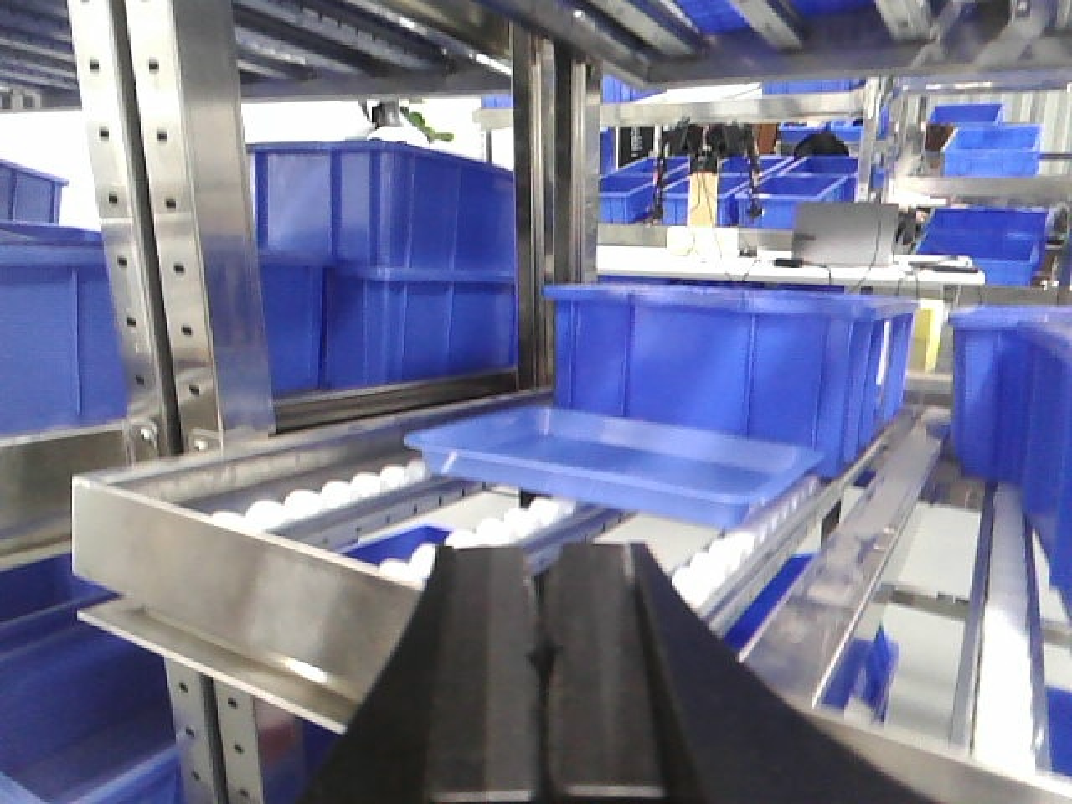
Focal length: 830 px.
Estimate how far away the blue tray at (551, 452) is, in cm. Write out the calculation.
Actual size ≈ 35.6 cm
Edges: (417, 430), (787, 492)
Apparent size = √((787 − 417)² + (492 − 430)²) = 375 px
Depth = focal length × actual size ÷ apparent size = 830 × 35.6 ÷ 375 = 78.8 cm
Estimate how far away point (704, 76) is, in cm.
117.9
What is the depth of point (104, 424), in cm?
72.5
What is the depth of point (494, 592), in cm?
10.2
